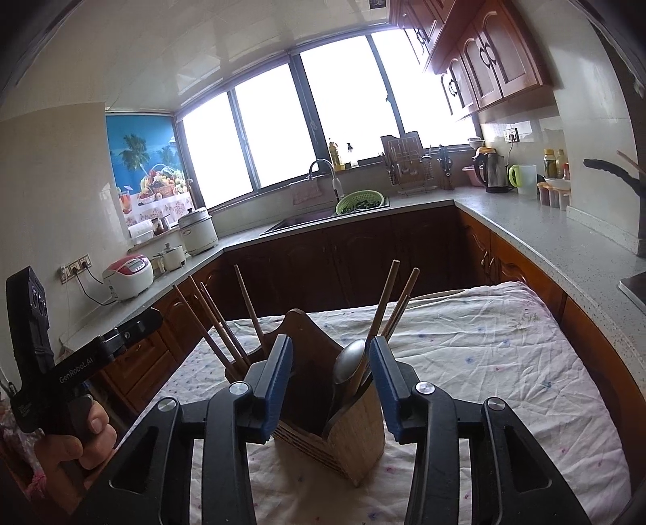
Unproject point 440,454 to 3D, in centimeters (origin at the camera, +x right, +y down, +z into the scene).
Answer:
(3.0, 4.7, 4.8)

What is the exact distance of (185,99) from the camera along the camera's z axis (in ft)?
5.538

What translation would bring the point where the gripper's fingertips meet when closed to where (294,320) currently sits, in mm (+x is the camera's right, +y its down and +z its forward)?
(-31, 3, 93)

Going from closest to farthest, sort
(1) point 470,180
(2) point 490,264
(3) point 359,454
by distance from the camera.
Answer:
(3) point 359,454
(2) point 490,264
(1) point 470,180

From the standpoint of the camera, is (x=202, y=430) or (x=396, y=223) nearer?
(x=202, y=430)

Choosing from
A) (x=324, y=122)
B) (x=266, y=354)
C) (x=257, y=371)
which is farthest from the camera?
(x=324, y=122)

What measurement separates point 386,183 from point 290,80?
4.111 ft

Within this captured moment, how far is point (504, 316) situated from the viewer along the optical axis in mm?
361

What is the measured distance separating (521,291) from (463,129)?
173.4 cm

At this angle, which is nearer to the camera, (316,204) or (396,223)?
(396,223)

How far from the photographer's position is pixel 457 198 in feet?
3.607

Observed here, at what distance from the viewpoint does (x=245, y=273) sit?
5.157 feet

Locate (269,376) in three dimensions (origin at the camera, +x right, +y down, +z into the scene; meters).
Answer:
(-0.022, 0.037, 0.087)

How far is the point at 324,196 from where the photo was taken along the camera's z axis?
1788mm

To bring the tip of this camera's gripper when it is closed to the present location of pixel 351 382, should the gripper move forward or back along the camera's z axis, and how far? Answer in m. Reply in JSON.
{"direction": "forward", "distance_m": 0.041}

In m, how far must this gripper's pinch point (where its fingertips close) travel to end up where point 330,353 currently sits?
0.081

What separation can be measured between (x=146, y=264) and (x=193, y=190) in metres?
1.363

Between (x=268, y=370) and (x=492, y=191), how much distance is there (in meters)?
1.423

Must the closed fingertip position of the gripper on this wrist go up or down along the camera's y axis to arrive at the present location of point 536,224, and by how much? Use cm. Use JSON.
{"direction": "up", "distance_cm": 19.9}

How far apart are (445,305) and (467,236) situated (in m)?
0.741

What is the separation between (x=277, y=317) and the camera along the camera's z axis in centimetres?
58.5

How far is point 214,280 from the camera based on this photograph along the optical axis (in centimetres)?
143.3

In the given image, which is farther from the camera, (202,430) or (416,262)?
(416,262)

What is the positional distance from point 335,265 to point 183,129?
2.168 m

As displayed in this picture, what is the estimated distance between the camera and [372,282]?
142.2 cm

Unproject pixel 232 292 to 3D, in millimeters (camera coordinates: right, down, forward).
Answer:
(-637, 104, 1580)

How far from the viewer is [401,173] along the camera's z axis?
145.4 cm
